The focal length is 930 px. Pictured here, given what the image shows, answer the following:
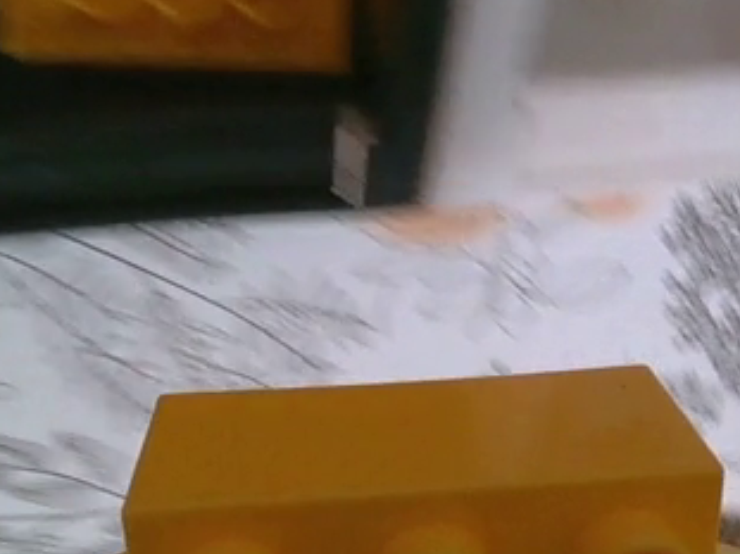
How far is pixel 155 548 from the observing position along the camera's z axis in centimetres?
7.3

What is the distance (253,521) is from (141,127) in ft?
0.328

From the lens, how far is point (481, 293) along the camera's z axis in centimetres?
21.4

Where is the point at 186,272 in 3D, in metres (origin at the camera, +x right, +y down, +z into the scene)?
(-0.040, -0.001, 0.206)

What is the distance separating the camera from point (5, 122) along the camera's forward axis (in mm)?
155

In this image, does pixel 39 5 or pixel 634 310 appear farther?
pixel 634 310

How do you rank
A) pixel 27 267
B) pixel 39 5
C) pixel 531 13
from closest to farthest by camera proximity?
pixel 531 13
pixel 39 5
pixel 27 267

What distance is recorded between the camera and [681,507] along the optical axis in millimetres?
74

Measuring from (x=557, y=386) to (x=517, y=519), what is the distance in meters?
0.017

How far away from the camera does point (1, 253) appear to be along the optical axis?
0.200 meters

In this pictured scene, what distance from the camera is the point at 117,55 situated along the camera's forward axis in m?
0.178

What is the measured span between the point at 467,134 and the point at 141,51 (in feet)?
0.215

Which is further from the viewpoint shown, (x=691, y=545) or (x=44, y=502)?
(x=44, y=502)

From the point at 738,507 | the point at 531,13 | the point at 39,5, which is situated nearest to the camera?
the point at 531,13

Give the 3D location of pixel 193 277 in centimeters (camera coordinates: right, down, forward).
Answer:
(-3.9, 0.0, 20.6)

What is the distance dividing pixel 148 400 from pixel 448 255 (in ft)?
0.244

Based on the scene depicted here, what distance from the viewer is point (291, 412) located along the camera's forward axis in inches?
3.33

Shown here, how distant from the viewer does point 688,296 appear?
0.221 metres

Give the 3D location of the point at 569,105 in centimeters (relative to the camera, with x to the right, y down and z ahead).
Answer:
(3.6, -3.1, 16.4)

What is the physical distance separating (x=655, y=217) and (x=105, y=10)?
13.0 cm

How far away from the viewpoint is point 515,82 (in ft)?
0.505

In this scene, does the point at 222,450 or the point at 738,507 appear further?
the point at 738,507

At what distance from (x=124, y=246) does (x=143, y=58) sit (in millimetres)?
44
